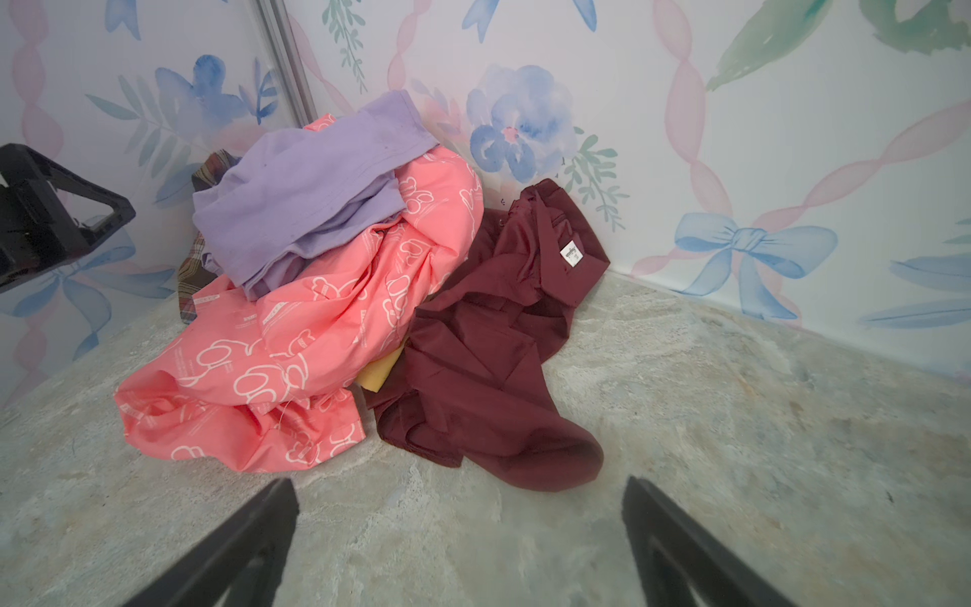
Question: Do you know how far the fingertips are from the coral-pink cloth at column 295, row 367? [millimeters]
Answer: approx. 244 millimeters

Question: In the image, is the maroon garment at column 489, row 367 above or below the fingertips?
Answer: above

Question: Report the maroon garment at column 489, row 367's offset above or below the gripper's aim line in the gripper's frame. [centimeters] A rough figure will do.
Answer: down: 12 centimeters

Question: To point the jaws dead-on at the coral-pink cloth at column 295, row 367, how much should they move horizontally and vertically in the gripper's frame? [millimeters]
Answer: left: 139 millimeters, down: 90 millimeters

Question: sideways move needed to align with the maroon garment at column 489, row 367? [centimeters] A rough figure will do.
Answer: right: 3 centimeters

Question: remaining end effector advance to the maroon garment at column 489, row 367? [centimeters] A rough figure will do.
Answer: approx. 22 centimeters

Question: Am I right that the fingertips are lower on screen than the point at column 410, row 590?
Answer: no

